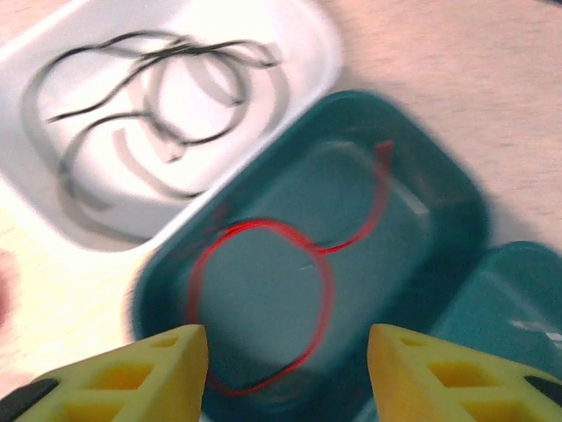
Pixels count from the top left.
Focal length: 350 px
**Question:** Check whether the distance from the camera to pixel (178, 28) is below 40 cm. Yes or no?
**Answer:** yes

